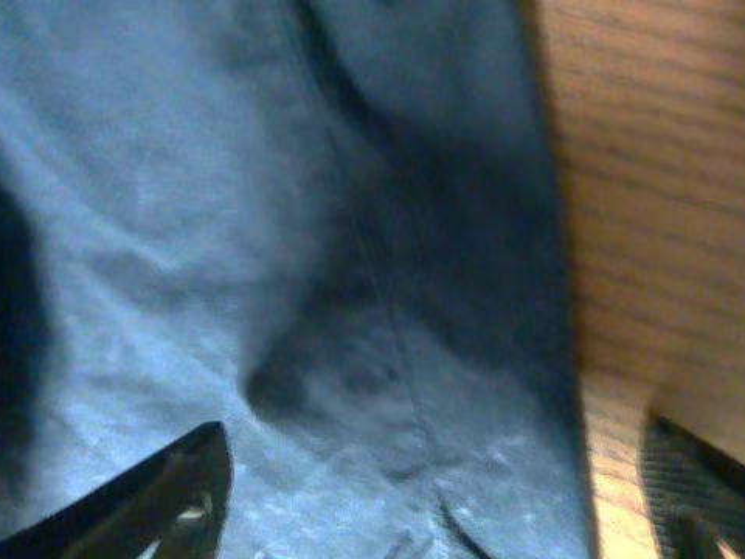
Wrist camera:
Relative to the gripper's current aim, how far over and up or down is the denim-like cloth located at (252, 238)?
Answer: Left by 3.5 centimeters, up by 3.7 centimeters
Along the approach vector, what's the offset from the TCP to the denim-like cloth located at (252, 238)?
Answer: 2.2 centimeters
